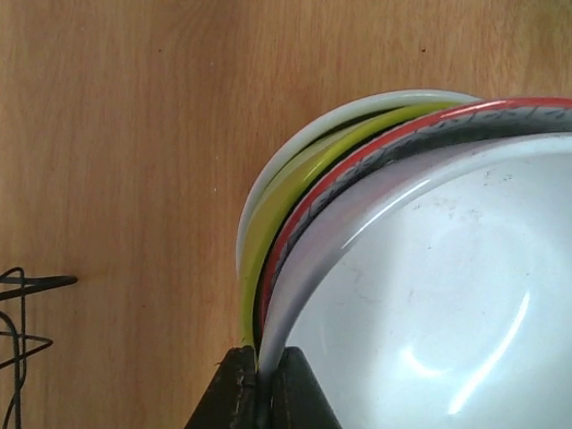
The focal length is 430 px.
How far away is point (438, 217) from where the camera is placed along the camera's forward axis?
0.119 metres

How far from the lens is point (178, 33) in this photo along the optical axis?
0.866ft

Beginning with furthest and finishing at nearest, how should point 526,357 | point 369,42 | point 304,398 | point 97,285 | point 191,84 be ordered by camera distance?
point 97,285
point 191,84
point 369,42
point 526,357
point 304,398

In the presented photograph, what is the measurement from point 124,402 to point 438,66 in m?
0.285

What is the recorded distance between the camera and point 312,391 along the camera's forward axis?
7.0 cm

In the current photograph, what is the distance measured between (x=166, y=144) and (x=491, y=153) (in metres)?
0.223

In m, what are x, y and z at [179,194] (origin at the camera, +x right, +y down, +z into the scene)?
(-0.068, -0.012, 0.267)

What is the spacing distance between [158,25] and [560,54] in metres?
0.225

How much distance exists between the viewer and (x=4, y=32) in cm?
29.5

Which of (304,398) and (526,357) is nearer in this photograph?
(304,398)

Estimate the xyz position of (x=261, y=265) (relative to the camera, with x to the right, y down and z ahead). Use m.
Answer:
(-0.006, 0.013, 0.109)

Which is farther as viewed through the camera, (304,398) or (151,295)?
(151,295)

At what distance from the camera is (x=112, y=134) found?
27.7 centimetres

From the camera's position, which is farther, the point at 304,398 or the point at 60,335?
the point at 60,335

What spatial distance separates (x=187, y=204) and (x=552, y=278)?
198mm

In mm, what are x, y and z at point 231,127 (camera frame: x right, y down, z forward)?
(-33, -53, 258)

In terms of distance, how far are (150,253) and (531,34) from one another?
247mm

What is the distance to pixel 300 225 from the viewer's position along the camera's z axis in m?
0.102

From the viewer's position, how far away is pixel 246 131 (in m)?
0.256

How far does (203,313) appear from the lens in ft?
0.874

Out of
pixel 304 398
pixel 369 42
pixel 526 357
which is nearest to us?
pixel 304 398

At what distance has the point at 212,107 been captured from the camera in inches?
10.26

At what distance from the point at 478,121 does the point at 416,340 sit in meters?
0.072
